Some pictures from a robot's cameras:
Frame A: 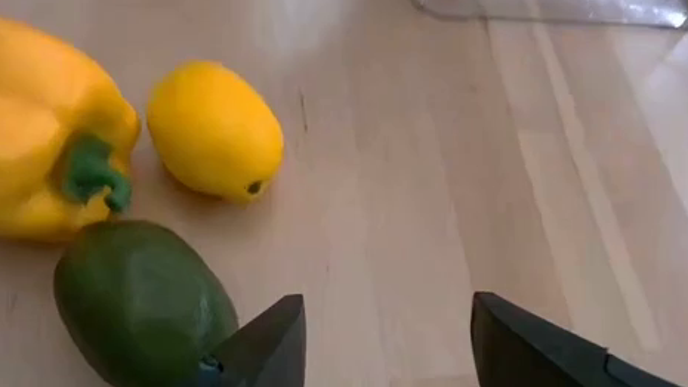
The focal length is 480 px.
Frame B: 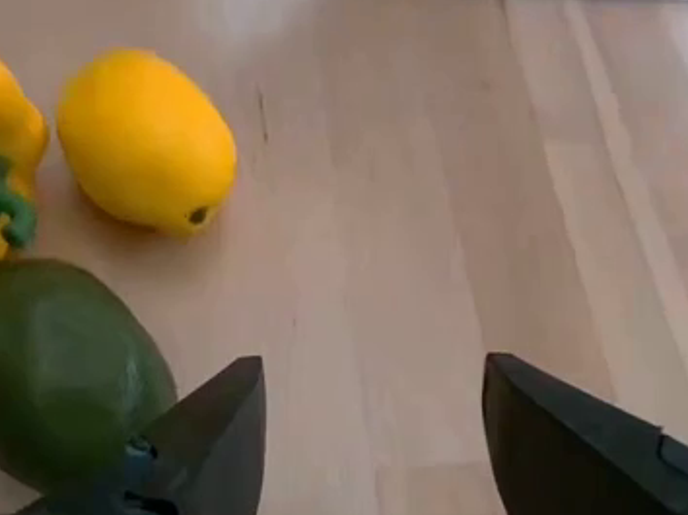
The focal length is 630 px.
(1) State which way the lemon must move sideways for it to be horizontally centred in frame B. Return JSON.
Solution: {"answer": "right"}
